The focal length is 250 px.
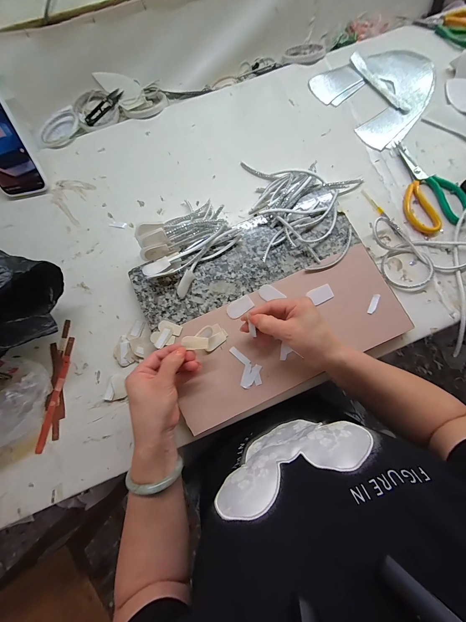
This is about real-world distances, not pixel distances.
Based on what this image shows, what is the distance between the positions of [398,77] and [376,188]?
26.7 cm

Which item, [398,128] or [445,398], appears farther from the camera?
[398,128]

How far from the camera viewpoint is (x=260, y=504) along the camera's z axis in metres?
0.218

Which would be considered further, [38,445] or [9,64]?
[9,64]

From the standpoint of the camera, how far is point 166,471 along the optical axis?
309 millimetres

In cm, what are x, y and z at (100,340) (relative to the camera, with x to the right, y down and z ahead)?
(-22.2, 5.0, 42.1)

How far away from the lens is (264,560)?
7.56 inches

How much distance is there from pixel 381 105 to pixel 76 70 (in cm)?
61.5

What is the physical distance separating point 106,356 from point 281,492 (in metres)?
0.330

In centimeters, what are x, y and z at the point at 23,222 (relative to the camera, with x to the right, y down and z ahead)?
(-38.9, -16.3, 46.7)

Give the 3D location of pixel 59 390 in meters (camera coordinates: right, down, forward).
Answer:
(-0.276, 0.127, 0.400)

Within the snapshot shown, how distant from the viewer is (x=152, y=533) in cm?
28.6

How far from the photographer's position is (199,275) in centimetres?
41.4

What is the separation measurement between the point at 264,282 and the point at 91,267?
30.3cm

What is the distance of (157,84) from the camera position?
53.9 cm

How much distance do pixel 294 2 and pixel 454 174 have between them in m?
0.480

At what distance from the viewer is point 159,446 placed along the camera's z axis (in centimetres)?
29.8

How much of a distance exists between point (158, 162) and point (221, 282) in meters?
0.282

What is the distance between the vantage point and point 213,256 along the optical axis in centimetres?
42.1

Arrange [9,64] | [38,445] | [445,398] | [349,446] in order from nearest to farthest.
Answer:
[349,446] < [445,398] < [38,445] < [9,64]

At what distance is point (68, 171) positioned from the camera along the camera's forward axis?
483 millimetres

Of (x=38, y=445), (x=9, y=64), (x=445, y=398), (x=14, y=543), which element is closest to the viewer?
(x=445, y=398)
